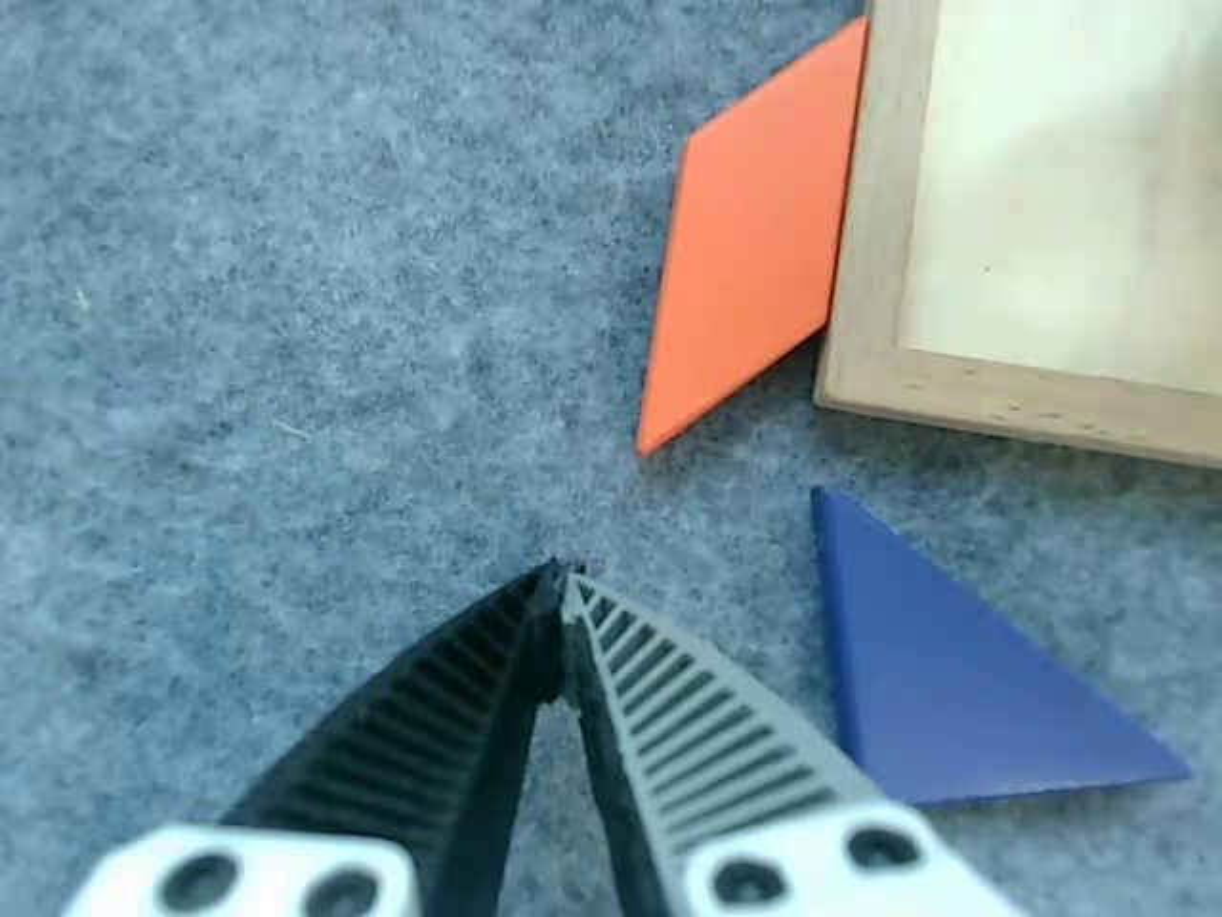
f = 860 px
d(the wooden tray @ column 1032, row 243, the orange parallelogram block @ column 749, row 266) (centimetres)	4.4
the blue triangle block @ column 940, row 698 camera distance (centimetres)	12.0
